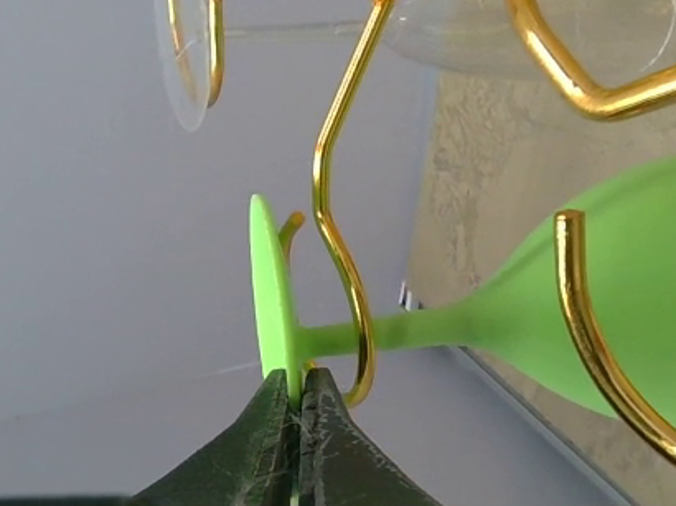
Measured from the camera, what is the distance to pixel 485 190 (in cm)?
54.9

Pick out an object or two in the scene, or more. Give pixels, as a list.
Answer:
- clear glass (465, 27)
- gold wire hook (361, 322)

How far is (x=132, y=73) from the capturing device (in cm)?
47.5

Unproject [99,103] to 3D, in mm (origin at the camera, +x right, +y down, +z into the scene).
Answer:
(-176, -110, 474)

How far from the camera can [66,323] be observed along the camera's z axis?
0.539 metres

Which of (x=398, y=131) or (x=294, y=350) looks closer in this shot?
(x=294, y=350)

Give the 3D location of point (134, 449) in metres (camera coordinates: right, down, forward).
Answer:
(-0.173, 0.167, 0.538)

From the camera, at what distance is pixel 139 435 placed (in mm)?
552

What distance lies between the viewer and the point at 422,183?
62.9cm

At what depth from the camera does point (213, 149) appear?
1.742ft

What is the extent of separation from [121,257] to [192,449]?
0.174 m

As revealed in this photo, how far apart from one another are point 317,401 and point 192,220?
453 mm

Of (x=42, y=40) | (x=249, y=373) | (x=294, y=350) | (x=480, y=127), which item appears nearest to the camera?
(x=294, y=350)

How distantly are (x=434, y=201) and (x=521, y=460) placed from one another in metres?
0.249

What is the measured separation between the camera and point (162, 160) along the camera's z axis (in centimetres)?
51.6

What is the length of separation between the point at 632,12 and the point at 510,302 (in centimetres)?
33.4

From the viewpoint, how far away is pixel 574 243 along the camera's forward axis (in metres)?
0.087

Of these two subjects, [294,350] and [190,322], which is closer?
[294,350]
